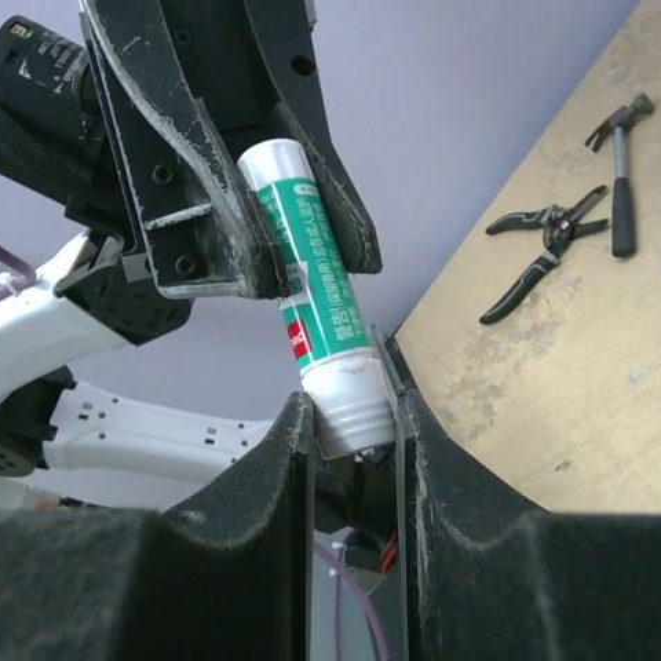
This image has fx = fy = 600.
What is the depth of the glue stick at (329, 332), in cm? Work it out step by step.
Actual size ≈ 8.1 cm
Opposite edges: (275, 141), (363, 448)
Size in pixels = √((363 - 275)² + (448 - 141)²) = 319 px
Distance = focal length × actual size / size in pixels = 600 × 8.1 / 319 = 15.2 cm
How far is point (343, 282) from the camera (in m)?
0.145
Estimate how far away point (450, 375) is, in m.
0.649
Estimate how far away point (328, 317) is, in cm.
14.3
